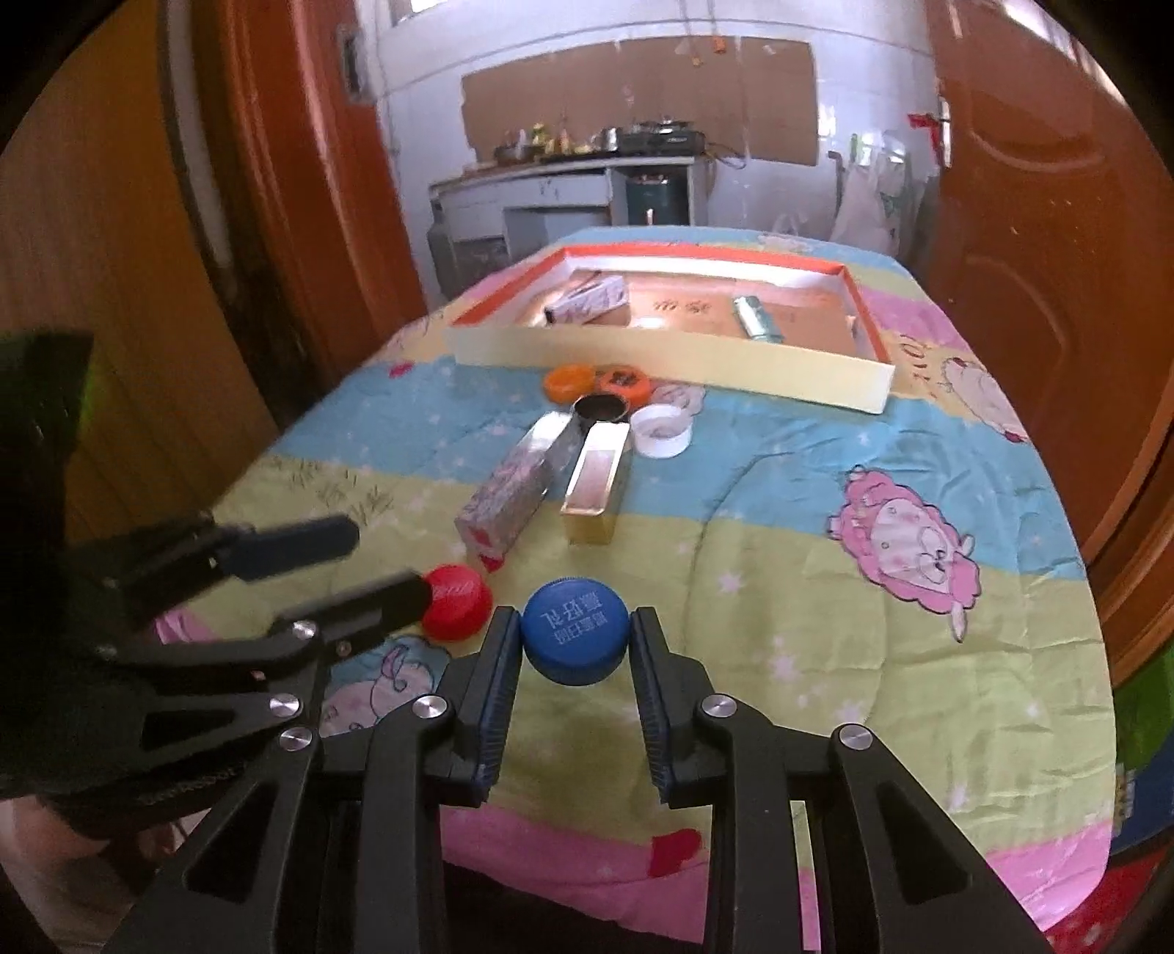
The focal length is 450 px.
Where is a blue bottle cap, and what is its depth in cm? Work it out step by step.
Location: (577, 624)
Endpoints: (575, 577), (575, 685)
Size in pixels = 685 − 577 = 108 px
Real size ≈ 2.9 cm
Depth = focal length × real size ÷ size in pixels = 450 × 2.9 ÷ 108 = 12.1 cm
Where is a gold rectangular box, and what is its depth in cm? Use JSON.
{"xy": [605, 461], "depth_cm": 19.6}
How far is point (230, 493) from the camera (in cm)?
25.2
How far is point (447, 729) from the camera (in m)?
0.071
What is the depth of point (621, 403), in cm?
23.6
